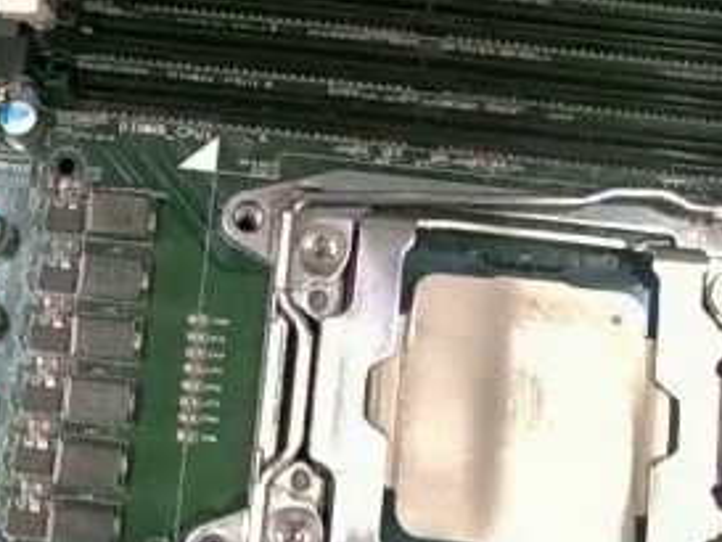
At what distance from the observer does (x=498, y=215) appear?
18.3 cm

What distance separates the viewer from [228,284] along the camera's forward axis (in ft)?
0.58

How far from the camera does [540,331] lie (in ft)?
0.58

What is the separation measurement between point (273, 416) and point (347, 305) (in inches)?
0.86

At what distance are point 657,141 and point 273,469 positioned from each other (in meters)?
0.09

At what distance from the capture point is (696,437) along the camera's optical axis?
179 millimetres

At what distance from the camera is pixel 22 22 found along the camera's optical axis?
6.53 inches

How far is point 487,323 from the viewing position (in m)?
0.18

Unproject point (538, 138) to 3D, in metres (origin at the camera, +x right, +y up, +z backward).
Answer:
(0.030, 0.023, -0.187)

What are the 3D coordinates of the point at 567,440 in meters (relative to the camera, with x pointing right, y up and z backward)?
(0.032, -0.027, -0.175)

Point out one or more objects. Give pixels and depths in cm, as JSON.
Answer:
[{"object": "motherboard", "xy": [170, 450], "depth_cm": 17.3}, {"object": "cpu cover", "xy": [710, 371], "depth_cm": 18.1}]

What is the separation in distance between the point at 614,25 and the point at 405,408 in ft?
0.25

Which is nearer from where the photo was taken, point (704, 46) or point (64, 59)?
point (64, 59)

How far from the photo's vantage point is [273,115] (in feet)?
0.59

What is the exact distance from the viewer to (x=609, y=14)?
0.625 ft

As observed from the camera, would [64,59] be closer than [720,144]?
Yes
